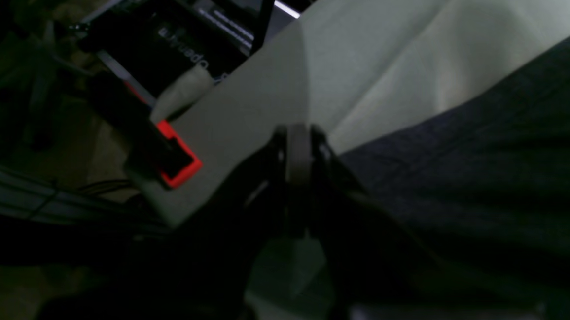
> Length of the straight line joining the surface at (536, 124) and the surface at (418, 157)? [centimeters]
9.1
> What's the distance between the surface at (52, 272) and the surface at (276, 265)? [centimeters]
116.2
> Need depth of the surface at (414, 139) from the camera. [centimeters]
19.0
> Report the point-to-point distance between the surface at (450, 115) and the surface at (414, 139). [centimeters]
3.6
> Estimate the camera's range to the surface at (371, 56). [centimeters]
22.5
